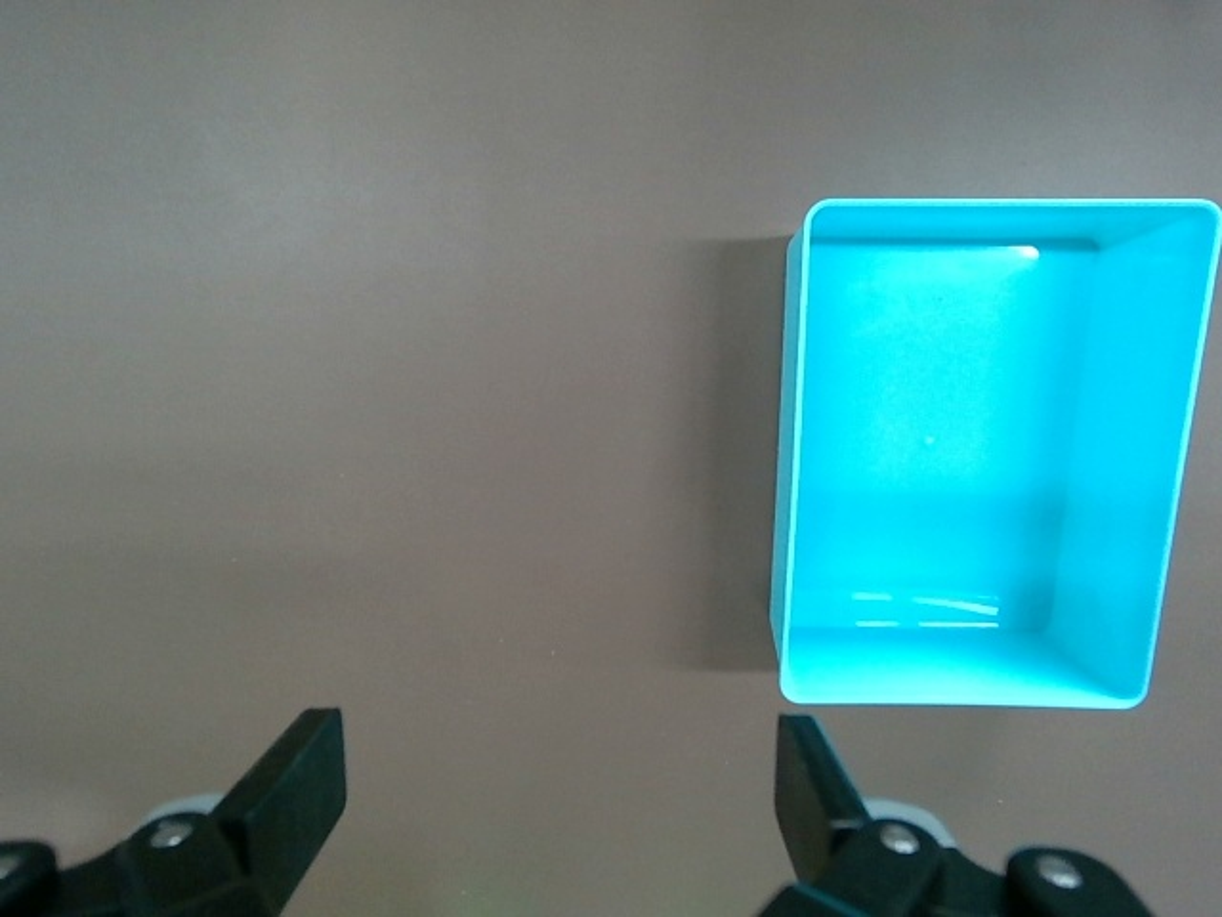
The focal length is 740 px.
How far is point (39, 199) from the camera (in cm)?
54.1
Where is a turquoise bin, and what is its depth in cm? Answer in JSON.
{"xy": [990, 367], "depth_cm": 54.1}
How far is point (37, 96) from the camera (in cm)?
52.8
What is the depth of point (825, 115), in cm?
51.2
